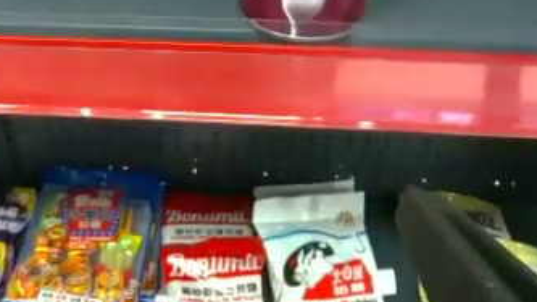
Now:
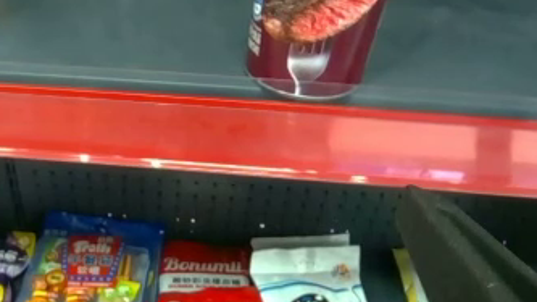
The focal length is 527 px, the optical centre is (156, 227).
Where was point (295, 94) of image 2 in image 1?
[292, 35]
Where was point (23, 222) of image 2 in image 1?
[23, 177]
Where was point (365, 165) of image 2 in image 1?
[371, 110]
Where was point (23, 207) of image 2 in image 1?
[22, 162]
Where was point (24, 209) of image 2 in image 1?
[24, 164]
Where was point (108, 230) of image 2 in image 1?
[109, 183]
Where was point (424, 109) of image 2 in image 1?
[429, 46]
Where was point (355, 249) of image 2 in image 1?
[360, 195]
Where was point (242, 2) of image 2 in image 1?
out of view
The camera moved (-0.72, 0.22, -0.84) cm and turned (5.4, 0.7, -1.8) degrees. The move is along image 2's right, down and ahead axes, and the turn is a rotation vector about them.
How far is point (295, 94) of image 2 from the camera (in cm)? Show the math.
Match in image 1: (292, 35)
Lens distortion: small
With the camera's turn undone = (292, 35) rotated by (-5.4, -0.7, 1.8) degrees = (286, 94)
Shift in x = 286 - 295 = -9 px, too small to triangulate
Estimated depth ~ 27.5 cm
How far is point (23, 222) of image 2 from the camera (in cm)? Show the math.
Match in image 1: (23, 177)
Lens distortion: small
With the camera's turn undone = (23, 177) rotated by (-5.4, -0.7, 1.8) degrees = (18, 222)
Shift in x = 18 - 23 = -5 px, too small to triangulate
Estimated depth ~ 76.3 cm
